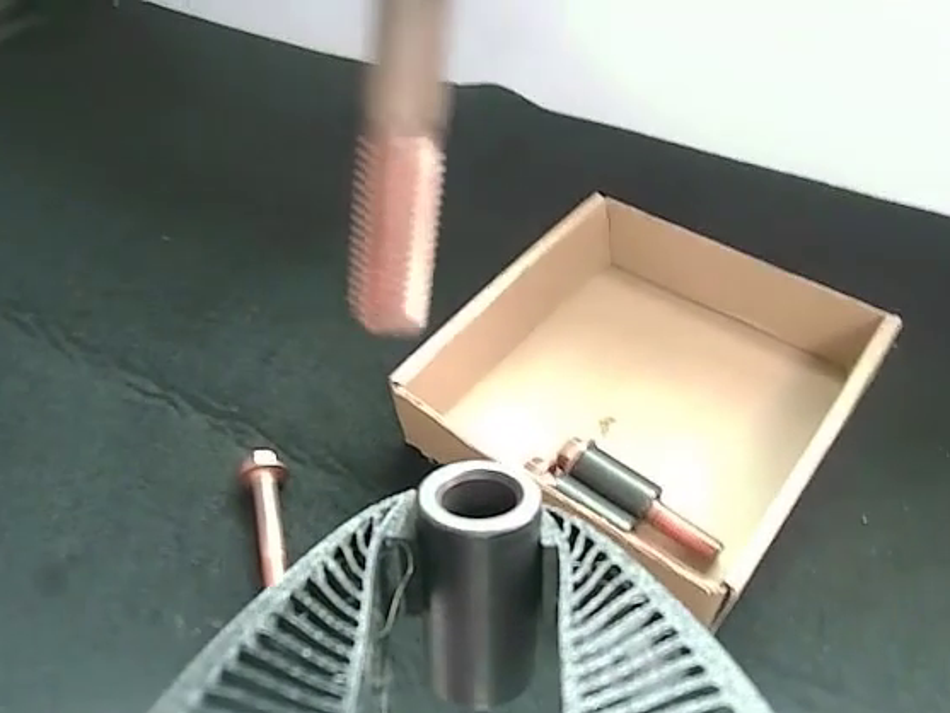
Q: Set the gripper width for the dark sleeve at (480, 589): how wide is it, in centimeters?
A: Maybe 1.8cm.
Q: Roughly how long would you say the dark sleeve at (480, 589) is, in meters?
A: Maybe 0.042m.
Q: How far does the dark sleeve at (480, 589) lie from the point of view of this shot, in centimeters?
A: 11.8cm or so.
